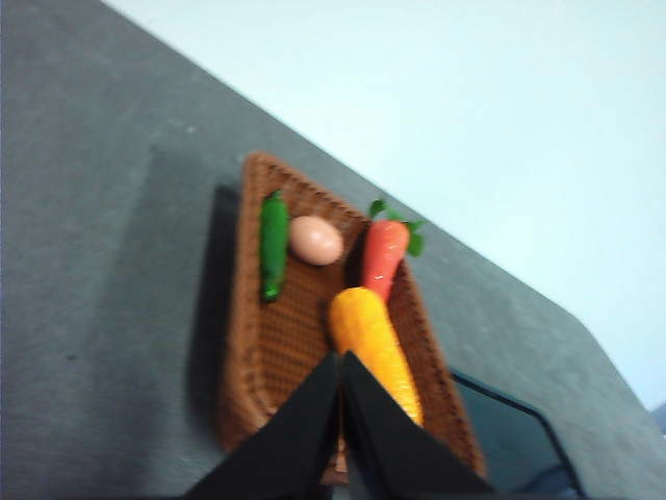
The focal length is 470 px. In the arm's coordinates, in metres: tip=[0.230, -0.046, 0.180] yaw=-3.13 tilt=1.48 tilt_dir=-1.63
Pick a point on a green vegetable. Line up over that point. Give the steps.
Green vegetable: at (274, 208)
Spot straight below the gripper: below the image
Gap right in the image: about -0.003 m
Gap up in the image: about 0.300 m
Image right, in the arm's axes = (cos(yaw), sin(yaw)) = (cos(-3.13), sin(-3.13)) = (-1.000, -0.012)
Image up, in the arm's axes = (-sin(yaw), cos(yaw)) = (0.012, -1.000)
Move = gap right * image right + gap up * image up = -0.003 * (-1.000, -0.012) + 0.300 * (0.012, -1.000) = (0.007, -0.300) m
New position = tip + move = (0.230, -0.046) + (0.007, -0.300) = (0.237, -0.346) m
Distance to move = sqrt(0.007^2 + (-0.300)^2) = 0.300 m
Lined up before the move (within 0.02 m)? 0.300 >= 0.02, so no
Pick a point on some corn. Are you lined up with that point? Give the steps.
Corn: at (361, 327)
Spot straight below the gripper: below the image
Gap right in the image: about 0.096 m
Gap up in the image: about 0.208 m
Image right, in the arm's axes = (cos(yaw), sin(yaw)) = (cos(-3.13), sin(-3.13)) = (-1.000, -0.012)
Image up, in the arm's axes = (-sin(yaw), cos(yaw)) = (0.012, -1.000)
Move = gap right * image right + gap up * image up = 0.096 * (-1.000, -0.012) + 0.208 * (0.012, -1.000) = (-0.094, -0.209) m
New position = tip + move = (0.230, -0.046) + (-0.094, -0.209) = (0.136, -0.255) m
Distance to move = sqrt((-0.094)^2 + (-0.209)^2) = 0.229 m
Lined up (within 0.02 m)? 0.229 >= 0.02, so no
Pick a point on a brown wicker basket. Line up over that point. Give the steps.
Brown wicker basket: at (278, 339)
Spot straight below the gripper: below the image
Gap right in the image: about 0.045 m
Gap up in the image: about 0.195 m
Image right, in the arm's axes = (cos(yaw), sin(yaw)) = (cos(-3.13), sin(-3.13)) = (-1.000, -0.012)
Image up, in the arm's axes = (-sin(yaw), cos(yaw)) = (0.012, -1.000)
Move = gap right * image right + gap up * image up = 0.045 * (-1.000, -0.012) + 0.195 * (0.012, -1.000) = (-0.043, -0.196) m
New position = tip + move = (0.230, -0.046) + (-0.043, -0.196) = (0.187, -0.242) m
Distance to move = sqrt((-0.043)^2 + (-0.196)^2) = 0.201 m
Lined up before the move (within 0.02 m)? 0.201 >= 0.02, so no
